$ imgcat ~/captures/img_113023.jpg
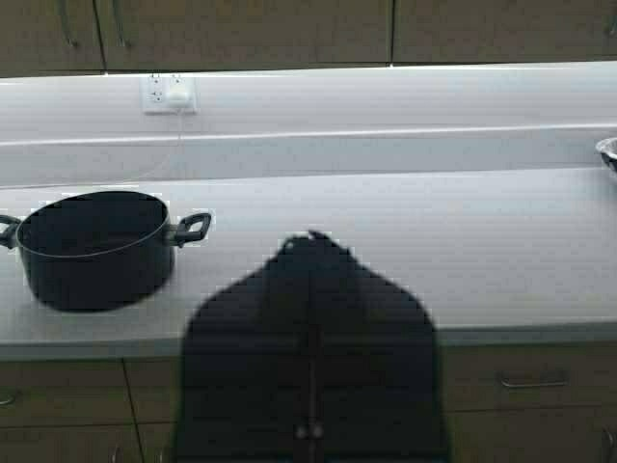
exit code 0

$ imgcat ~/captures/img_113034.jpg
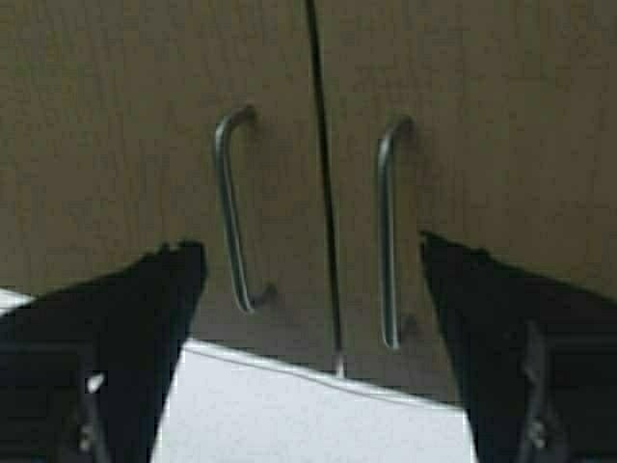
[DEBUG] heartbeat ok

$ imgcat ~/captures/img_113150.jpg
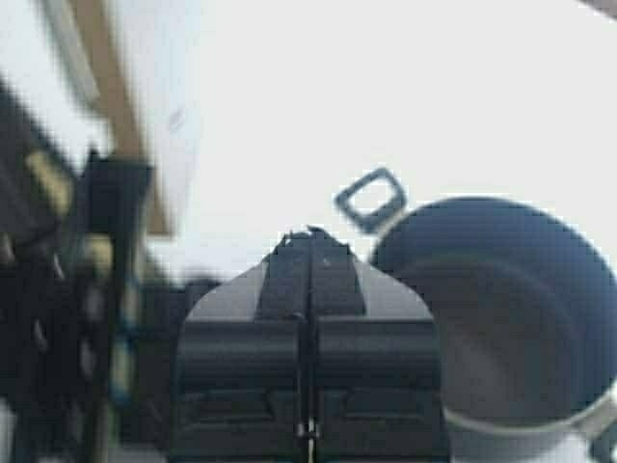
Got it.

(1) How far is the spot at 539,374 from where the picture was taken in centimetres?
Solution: roughly 56.5 cm
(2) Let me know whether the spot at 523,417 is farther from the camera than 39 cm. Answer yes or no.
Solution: yes
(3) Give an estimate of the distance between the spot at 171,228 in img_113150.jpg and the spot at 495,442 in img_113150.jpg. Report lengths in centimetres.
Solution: roughly 36.9 cm
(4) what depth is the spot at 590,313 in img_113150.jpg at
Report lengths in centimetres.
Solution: roughly 57.8 cm
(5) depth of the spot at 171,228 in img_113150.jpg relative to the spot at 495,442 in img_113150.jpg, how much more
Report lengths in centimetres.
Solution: roughly 16.0 cm
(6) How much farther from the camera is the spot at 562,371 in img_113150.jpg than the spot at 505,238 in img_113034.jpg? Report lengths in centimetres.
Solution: 28.1 cm
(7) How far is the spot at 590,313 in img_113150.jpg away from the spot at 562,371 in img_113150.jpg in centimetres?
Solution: roughly 6.1 cm
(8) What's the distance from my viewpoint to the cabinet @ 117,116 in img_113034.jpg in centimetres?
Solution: roughly 34.6 cm
